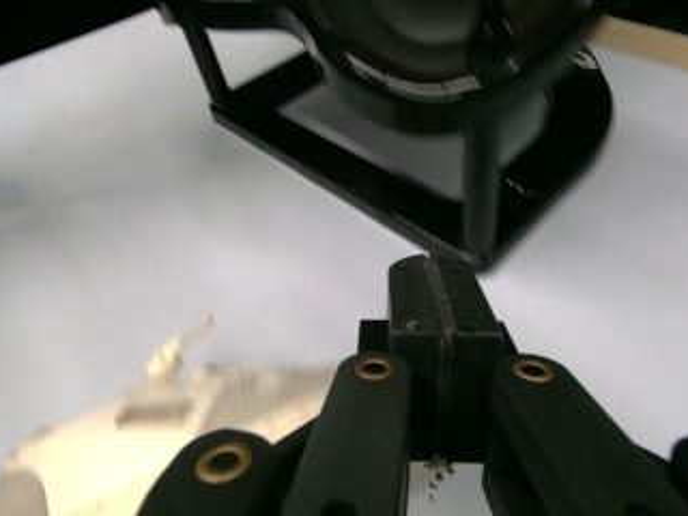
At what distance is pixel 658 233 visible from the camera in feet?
0.767

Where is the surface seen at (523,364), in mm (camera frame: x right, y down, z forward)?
(28, 16, 70)

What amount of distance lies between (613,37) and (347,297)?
321mm

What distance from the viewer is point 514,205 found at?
0.249 metres

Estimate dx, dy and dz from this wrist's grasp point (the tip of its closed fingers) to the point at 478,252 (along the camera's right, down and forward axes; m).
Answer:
(0.051, -0.009, 0.121)

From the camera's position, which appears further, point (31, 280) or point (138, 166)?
point (138, 166)

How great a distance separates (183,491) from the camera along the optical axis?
2.07 inches

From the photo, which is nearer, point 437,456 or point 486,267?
point 437,456

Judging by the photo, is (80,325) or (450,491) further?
(80,325)

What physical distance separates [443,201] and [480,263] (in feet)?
0.146

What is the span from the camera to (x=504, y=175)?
0.264 metres

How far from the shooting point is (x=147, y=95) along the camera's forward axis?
428 millimetres

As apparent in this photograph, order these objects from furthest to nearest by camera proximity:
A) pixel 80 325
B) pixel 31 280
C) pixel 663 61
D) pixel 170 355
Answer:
pixel 663 61
pixel 31 280
pixel 80 325
pixel 170 355

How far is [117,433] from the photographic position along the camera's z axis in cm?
14.7

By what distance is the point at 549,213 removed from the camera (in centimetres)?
25.6

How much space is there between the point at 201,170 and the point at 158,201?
0.120ft

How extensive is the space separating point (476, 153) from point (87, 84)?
0.422 metres

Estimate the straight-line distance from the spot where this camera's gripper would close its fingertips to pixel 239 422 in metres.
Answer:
0.065

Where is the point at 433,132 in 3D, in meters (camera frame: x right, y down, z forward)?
(0.035, -0.049, 0.181)

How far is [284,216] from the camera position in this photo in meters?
0.293

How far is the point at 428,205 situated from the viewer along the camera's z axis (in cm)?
25.9

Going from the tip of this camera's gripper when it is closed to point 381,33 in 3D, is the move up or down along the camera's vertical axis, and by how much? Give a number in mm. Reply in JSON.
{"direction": "up", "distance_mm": 97}

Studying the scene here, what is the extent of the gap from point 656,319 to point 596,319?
0.087ft

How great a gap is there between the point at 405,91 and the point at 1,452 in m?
0.240

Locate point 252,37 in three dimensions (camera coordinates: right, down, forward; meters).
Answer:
(-0.089, -0.217, 0.467)

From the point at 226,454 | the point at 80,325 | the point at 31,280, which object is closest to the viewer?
the point at 226,454

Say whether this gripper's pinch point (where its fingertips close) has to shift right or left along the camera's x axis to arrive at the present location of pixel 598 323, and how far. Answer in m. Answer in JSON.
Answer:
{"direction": "right", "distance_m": 0.101}
